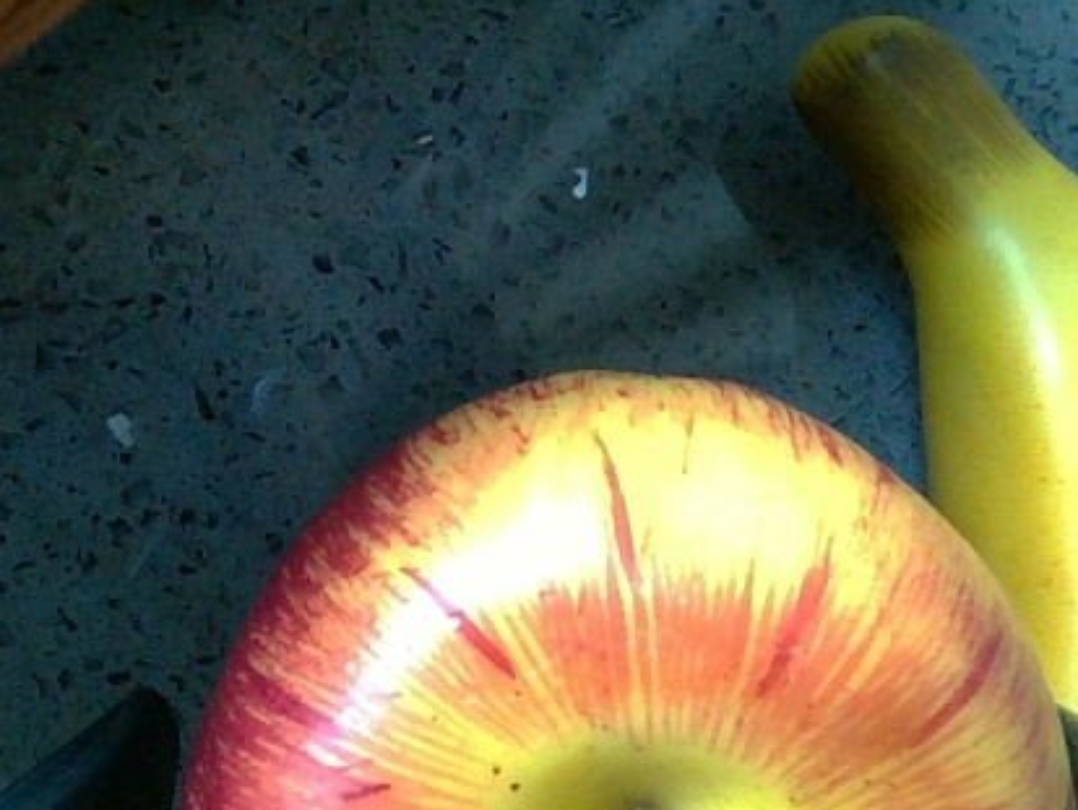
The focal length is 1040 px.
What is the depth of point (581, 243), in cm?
13.2
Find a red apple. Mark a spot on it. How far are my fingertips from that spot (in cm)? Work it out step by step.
Where the fingertips would meet: pixel (584, 726), depth ≈ 10.2 cm
Red apple: pixel (608, 597), depth ≈ 6.9 cm
Forward = object depth - fingertip depth = 6.9 - 10.2 = -3.3 cm
Right of the fingertips ≈ -0.1 cm
Down from the fingertips ≈ -1.5 cm
Distance = √(forward² + right² + down²) = √((-3.3)² + (-0.1)² + (-1.5)²) = 3.6 cm
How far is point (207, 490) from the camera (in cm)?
12.5
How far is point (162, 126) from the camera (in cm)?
12.2
